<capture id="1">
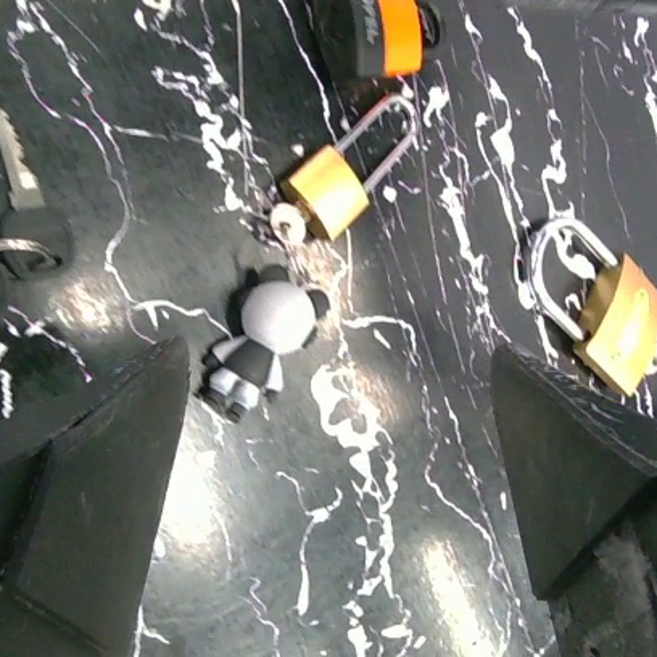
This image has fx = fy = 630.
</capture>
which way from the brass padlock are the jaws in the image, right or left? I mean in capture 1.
left

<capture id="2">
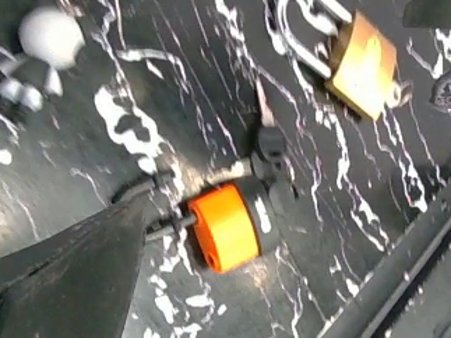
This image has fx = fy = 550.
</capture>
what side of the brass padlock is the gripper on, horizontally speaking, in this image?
left

